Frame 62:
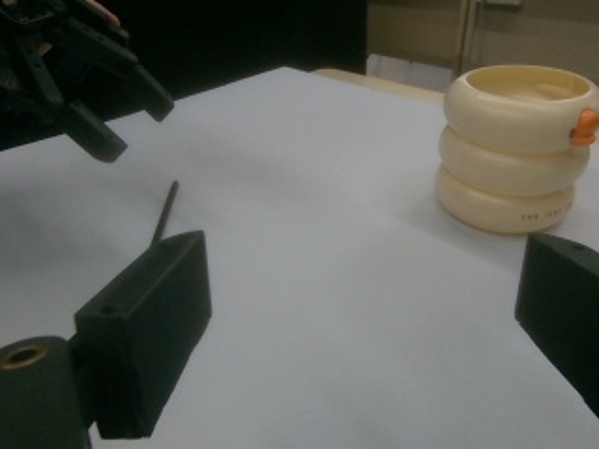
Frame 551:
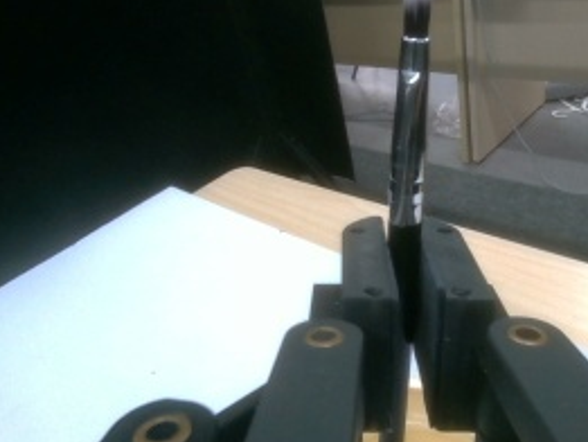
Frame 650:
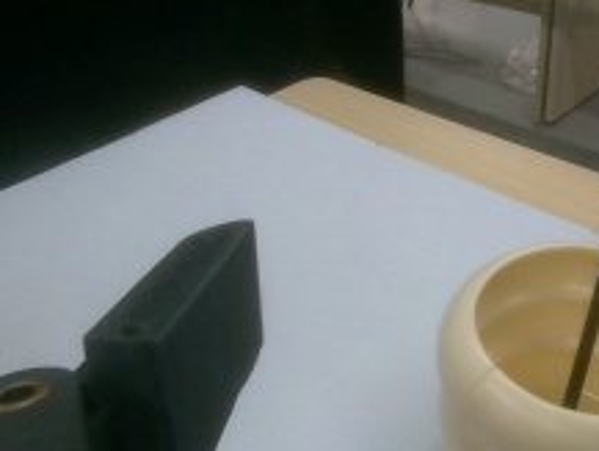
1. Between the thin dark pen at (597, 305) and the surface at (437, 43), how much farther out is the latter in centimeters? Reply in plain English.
The gap is 198.2 centimetres.
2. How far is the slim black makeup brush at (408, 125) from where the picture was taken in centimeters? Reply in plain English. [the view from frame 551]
It's about 9.2 centimetres away.
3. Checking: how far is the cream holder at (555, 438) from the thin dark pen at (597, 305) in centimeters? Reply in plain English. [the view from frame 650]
Just about 5.4 centimetres.
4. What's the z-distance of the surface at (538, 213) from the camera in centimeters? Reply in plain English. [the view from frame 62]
The surface at (538, 213) sits about 27.4 centimetres away.
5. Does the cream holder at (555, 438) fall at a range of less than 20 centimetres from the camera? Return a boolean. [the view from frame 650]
True
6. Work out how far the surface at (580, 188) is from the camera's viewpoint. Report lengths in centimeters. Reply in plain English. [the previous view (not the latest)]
137.0 centimetres.
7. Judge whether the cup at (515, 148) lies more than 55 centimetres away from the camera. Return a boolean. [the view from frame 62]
False
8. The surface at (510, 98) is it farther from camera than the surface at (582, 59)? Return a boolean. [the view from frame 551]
True
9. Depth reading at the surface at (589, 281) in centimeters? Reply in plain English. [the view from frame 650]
Close to 23.2 centimetres.
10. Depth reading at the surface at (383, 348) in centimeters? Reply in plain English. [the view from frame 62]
Its depth is about 22.6 centimetres.
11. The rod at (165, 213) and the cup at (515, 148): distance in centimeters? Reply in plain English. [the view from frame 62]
It comes to 27.1 centimetres.
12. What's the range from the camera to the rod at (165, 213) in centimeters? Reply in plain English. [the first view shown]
That's 34.9 centimetres.
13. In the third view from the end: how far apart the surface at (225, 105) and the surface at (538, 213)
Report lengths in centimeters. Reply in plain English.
That's roughly 41.2 centimetres.
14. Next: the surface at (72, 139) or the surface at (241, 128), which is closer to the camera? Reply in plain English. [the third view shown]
The surface at (241, 128) is nearer the lens.
